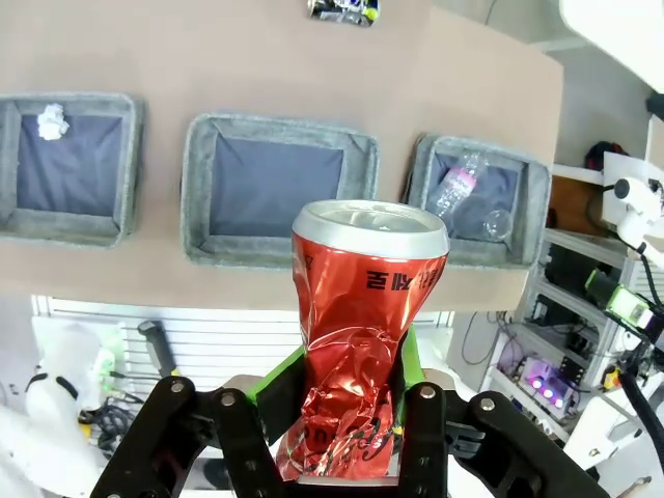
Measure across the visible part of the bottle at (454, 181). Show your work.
Physical span: about 5.1 cm
Edges: (446, 175), (469, 193)
Apparent span = sqrt((469 - 446)^2 + (193 - 175)^2) = 29 px
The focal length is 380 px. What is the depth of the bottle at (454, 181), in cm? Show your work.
Depth = focal length * physical span / apparent span = 380 * 5.1 / 29 = 66.8 cm
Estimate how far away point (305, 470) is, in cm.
12.1
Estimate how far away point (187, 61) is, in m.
0.50
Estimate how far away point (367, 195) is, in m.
0.58
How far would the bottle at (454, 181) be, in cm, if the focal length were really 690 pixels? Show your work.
Depth = focal length * physical span / apparent span = 690 * 5.1 / 29 = 121.3 cm
